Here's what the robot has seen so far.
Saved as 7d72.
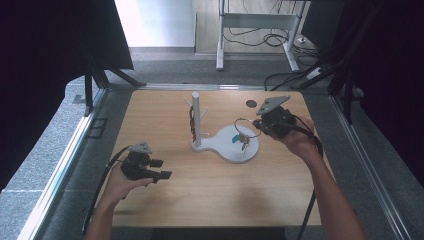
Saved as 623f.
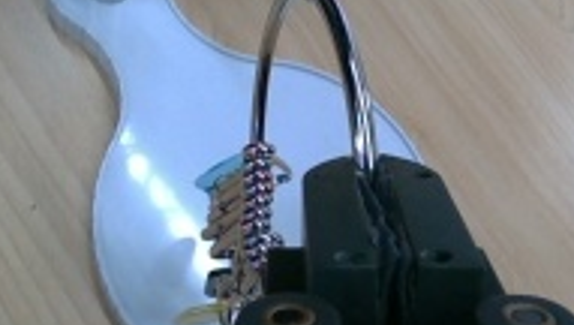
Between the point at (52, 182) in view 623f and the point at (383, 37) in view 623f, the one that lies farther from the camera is the point at (383, 37) in view 623f.
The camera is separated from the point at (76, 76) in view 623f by 12.6 inches.
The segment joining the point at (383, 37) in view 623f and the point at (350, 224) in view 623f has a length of 12.1 inches.
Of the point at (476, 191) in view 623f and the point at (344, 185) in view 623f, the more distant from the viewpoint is the point at (476, 191) in view 623f.
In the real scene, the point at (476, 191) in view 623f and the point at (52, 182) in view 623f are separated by 8.7 inches, point to point.
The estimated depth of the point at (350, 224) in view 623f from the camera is 3.6 inches.
